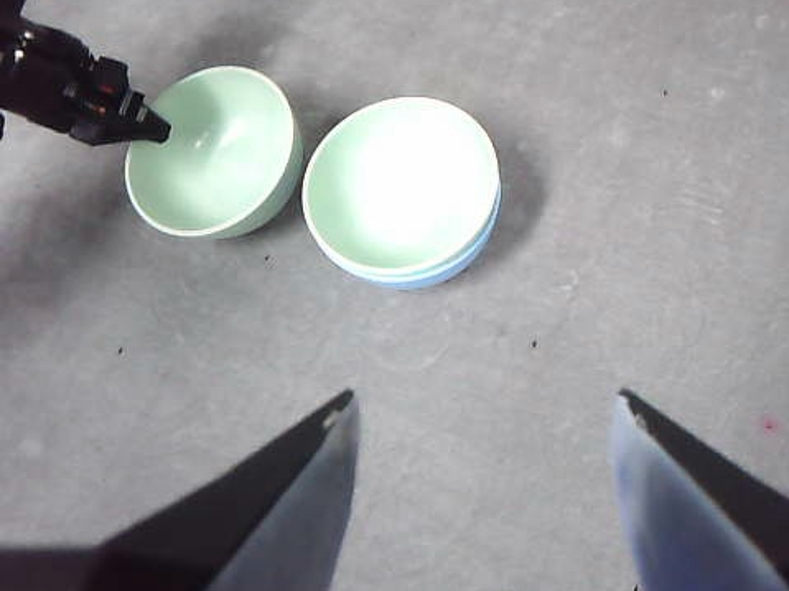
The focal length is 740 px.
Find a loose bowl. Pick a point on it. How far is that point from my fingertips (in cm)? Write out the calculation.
Where the fingertips would meet: at (493, 444), depth: about 12.3 cm
Loose bowl: at (214, 150), depth: about 58.8 cm
Ahead = object depth - fingertip depth = 58.8 - 12.3 = 46.5 cm
Right of the fingertips: about -21.6 cm
Down from the fingertips: about -12.1 cm
Distance = sqrt(ahead^2 + right^2 + down^2) = sqrt(46.5^2 + (-21.6)^2 + (-12.1)^2) = 52.7 cm
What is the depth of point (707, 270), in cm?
52.5
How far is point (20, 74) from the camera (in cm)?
43.8
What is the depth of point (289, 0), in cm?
67.6
